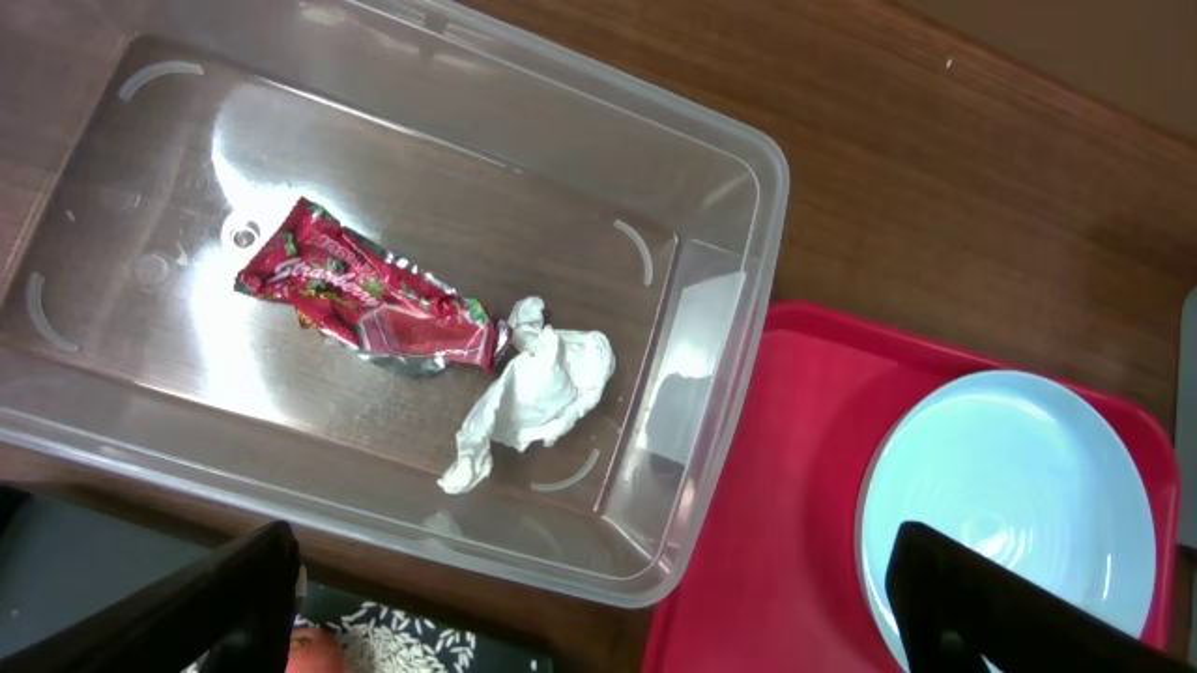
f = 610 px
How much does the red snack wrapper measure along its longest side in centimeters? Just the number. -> 11
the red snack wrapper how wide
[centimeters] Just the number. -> 5
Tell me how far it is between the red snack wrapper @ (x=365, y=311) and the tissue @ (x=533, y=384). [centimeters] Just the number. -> 8
